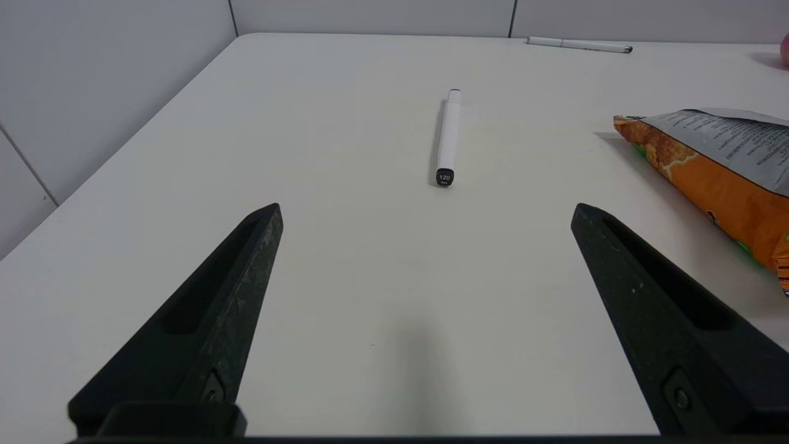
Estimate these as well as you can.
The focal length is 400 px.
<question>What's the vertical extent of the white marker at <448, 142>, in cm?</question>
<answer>1.6cm</answer>
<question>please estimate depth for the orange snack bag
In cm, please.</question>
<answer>25.2cm</answer>
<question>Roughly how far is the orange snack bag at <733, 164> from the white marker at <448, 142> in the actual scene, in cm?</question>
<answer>19.1cm</answer>
